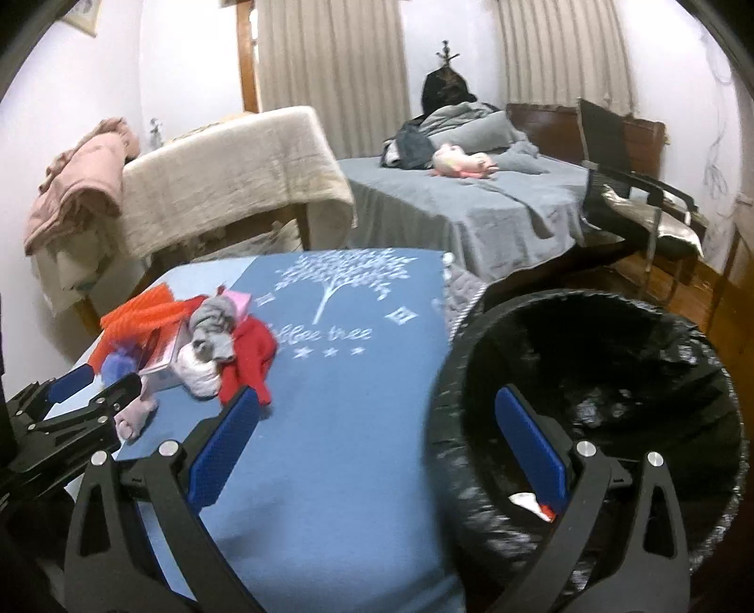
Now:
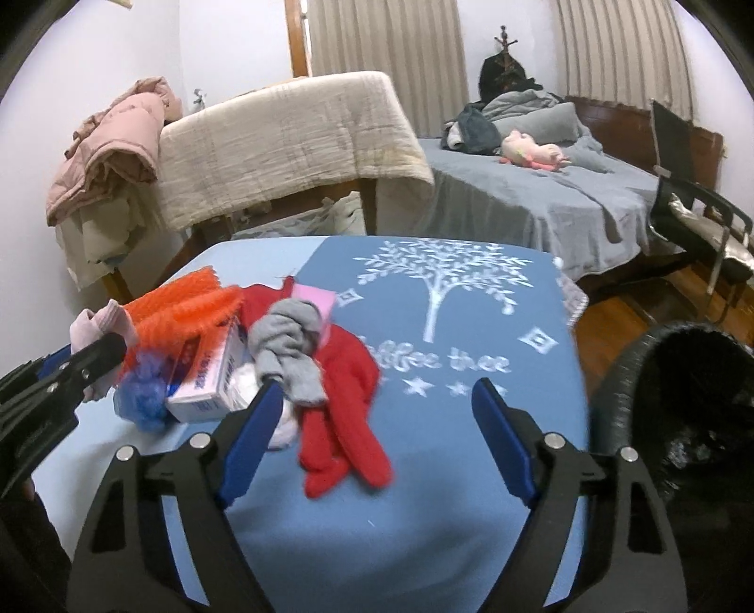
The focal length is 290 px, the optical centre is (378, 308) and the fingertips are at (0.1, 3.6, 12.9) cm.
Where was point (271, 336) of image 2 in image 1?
[201, 319]
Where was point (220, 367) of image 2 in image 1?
[173, 348]
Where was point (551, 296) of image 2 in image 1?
[424, 284]
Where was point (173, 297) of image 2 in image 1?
[137, 306]
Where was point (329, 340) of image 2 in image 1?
[242, 324]
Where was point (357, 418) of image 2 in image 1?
[253, 367]
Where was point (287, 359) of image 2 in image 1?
[211, 333]
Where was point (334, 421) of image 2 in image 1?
[239, 369]
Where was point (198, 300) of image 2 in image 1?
[156, 307]
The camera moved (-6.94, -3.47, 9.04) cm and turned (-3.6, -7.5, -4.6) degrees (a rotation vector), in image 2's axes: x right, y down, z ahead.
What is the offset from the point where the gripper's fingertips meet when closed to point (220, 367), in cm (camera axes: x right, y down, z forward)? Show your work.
Match in image 1: (173, 348)
Lens distortion: large, but it mostly cancels out here
Corrected for the turn = (173, 348) rotated by (3.6, 7.5, 4.6) degrees = (225, 313)
Shift in y = 313 − 367 = -54 px
Pixels from centre = 313 − 308 = 5 px
Depth = (focal length × move down − pixels from centre × move ahead) ÷ shift = (290 × (-3.47) − 5 × 9.04) ÷ (-54) = (-1006.3 − 45.2) ÷ (-54) = -1051.5 ÷ (-54) = 19.5 cm
Right of the camera ≈ -12.1 cm
Down from the camera ≈ 4.5 cm
Offset = (right, down, depth) − fingertips = (-12.1, 4.5, 19.5) − (0.1, 3.6, 12.9) = (-12.2, 0.9, 6.6) cm
Is that point where the fingertips would close? no
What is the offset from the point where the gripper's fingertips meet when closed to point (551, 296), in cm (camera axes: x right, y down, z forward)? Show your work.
Match in image 1: (424, 284)
Lens distortion: too large to triangulate
Estimated depth ≈ 26.2 cm
Right of the camera ≈ 18.0 cm
Down from the camera ≈ -1.3 cm
Offset = (right, down, depth) − fingertips = (18.0, -1.3, 26.2) − (0.1, 3.6, 12.9) = (17.9, -4.9, 13.3) cm
Is that point where the fingertips would close? no
